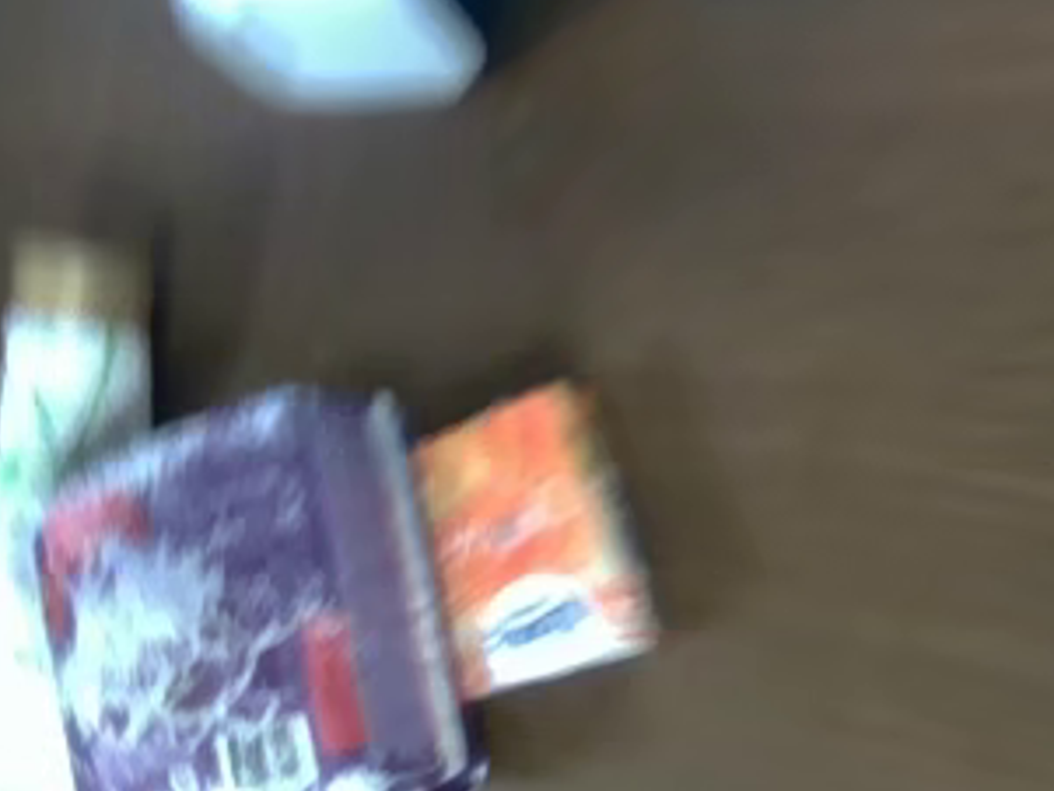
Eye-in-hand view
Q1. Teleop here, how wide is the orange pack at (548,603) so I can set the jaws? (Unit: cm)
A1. 5.2cm

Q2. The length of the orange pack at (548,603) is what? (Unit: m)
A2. 0.077m

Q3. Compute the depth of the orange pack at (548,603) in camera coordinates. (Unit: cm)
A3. 30.7cm

